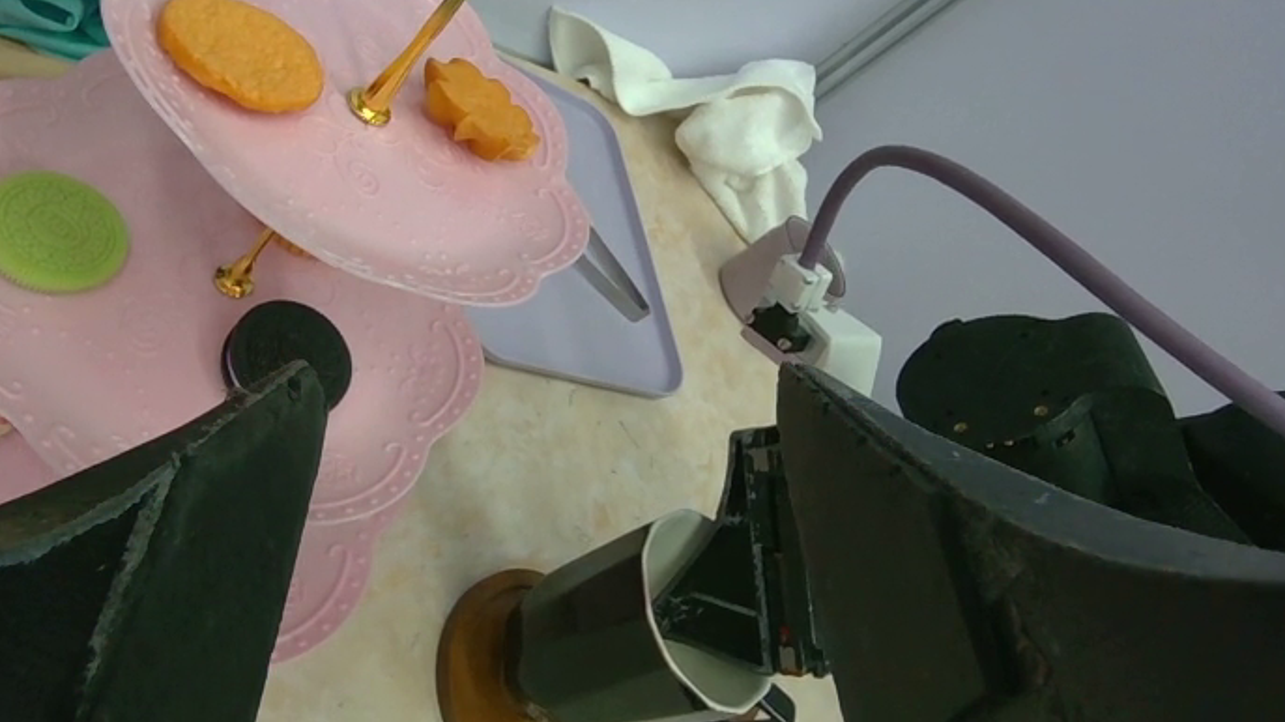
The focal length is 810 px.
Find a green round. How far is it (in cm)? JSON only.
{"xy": [47, 227], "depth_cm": 25.9}
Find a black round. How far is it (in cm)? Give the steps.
Position in the image: (285, 332)
Opposite edges: (228, 336), (350, 364)
Span in pixels = sqrt((350 - 228)^2 + (364 - 336)^2) = 125 px
Physical span ≈ 4.4 cm
Distance = focal length * physical span / span in pixels = 810 * 4.4 / 125 = 28.5 cm
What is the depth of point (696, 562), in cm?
36.4
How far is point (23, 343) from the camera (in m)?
0.240
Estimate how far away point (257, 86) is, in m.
0.205
